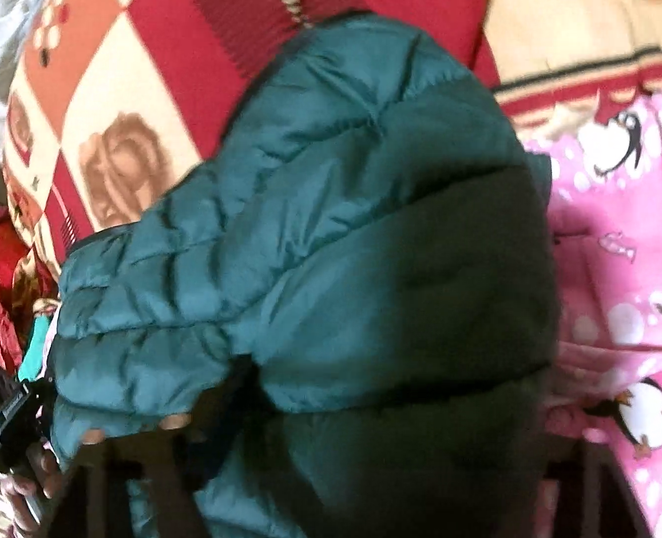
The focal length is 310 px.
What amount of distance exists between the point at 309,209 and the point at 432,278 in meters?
0.044

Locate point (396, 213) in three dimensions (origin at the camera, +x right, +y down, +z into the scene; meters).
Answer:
(0.017, -0.015, 0.079)

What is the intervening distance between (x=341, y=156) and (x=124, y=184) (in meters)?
0.302

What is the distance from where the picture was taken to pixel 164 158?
0.782 feet

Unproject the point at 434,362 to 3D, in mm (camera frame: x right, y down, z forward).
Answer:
(23, 20, 62)

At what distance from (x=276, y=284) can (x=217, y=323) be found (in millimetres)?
40

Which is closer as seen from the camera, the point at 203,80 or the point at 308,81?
the point at 308,81

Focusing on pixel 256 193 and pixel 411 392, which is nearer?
pixel 411 392

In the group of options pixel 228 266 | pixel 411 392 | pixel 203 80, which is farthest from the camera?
pixel 203 80

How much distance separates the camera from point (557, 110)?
0.126m

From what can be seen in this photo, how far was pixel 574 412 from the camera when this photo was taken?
9.0 centimetres

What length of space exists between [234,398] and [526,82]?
214 millimetres

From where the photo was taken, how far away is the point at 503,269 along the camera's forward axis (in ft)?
0.207

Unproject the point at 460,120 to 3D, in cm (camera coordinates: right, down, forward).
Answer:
(3.9, -4.6, 8.0)

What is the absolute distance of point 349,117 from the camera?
0.095m

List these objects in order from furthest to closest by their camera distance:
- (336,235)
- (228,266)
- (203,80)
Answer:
(203,80) → (228,266) → (336,235)

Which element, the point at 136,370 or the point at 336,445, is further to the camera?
the point at 136,370

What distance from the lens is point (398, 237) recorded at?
0.076 meters

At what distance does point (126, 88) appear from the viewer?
8.11 inches

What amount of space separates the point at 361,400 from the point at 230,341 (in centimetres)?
6.8

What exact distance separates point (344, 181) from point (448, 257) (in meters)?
0.038

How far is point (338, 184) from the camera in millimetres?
88

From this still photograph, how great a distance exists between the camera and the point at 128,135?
235 mm
